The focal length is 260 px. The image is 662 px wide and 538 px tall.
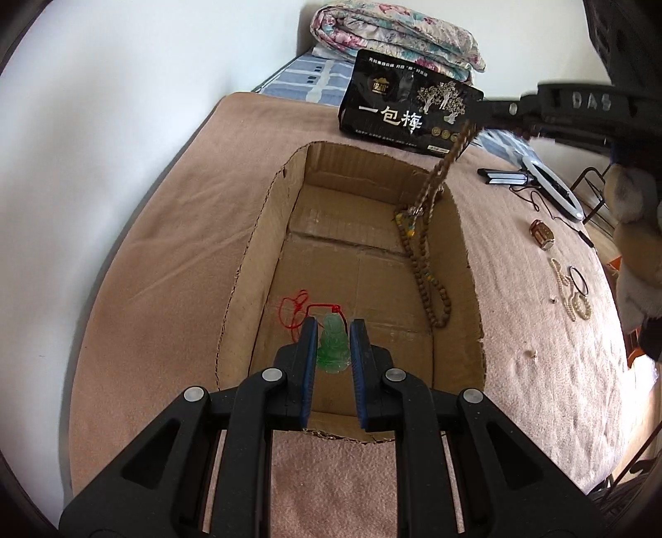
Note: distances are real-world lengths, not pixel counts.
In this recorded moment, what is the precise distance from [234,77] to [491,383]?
659 mm

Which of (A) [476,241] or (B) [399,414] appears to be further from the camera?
(A) [476,241]

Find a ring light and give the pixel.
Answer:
(552, 188)

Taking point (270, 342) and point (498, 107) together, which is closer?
point (498, 107)

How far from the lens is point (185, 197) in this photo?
26.1cm

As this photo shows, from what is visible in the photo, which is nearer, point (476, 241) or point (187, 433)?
point (187, 433)

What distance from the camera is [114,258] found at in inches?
7.85

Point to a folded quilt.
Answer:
[393,35]

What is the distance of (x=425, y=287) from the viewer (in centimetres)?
24.2

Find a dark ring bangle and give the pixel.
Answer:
(578, 279)

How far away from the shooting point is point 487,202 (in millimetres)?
369

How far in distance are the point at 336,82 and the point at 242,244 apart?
2.060 ft

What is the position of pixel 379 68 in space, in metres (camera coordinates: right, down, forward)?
(0.071, -0.291, 0.300)

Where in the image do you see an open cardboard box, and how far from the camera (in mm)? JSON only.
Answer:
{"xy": [265, 206], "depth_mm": 193}

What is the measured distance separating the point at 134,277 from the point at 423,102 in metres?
0.463

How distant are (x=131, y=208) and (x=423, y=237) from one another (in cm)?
35.5

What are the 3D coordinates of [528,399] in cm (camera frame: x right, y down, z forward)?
(22.2, 15.6, 19.2)

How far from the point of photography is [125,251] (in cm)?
20.6

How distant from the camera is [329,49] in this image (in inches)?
29.58

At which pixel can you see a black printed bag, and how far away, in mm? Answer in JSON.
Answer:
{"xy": [409, 111], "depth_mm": 348}

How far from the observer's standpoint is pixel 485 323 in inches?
9.39

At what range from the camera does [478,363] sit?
0.498ft

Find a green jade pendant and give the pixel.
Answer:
(333, 343)
